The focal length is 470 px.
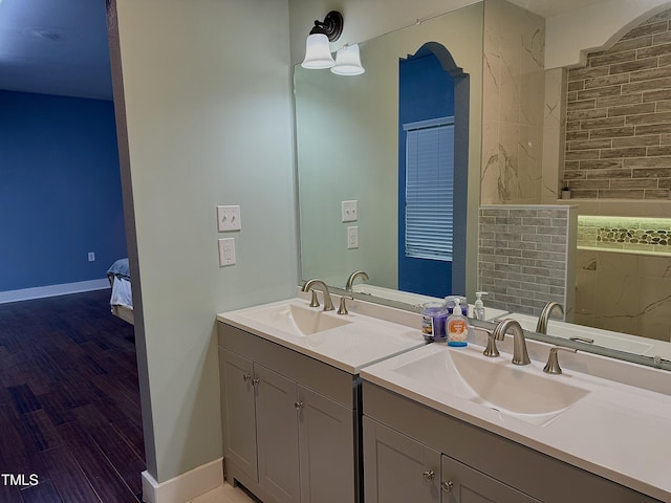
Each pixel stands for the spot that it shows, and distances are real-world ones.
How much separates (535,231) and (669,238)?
1.31 feet

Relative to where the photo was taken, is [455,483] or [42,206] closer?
[455,483]

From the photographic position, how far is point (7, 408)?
304 centimetres

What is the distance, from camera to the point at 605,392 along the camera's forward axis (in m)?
1.25

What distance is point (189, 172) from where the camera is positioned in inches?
79.0

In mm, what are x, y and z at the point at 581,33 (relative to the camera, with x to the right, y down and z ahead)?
(742, -659, 1413)

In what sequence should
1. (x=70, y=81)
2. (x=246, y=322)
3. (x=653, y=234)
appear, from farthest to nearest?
(x=70, y=81)
(x=246, y=322)
(x=653, y=234)

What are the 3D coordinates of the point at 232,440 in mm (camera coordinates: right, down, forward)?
(-476, 873, 2160)

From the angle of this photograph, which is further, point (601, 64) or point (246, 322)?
point (246, 322)

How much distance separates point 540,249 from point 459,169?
449mm

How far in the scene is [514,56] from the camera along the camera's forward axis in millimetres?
1600

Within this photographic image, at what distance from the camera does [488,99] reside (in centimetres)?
172

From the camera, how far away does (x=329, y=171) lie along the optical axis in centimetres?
238

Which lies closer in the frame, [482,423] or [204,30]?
[482,423]

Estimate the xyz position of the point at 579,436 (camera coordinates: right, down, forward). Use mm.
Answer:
(544, 413, 1045)

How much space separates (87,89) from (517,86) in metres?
5.88

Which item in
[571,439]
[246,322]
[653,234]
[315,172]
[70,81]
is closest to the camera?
[571,439]

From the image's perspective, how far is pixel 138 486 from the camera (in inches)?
87.4

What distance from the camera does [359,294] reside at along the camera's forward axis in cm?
216

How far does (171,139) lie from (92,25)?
7.92 feet

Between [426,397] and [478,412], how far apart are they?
0.47ft

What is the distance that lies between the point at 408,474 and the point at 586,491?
491 mm

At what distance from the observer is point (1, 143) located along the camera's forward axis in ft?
18.8
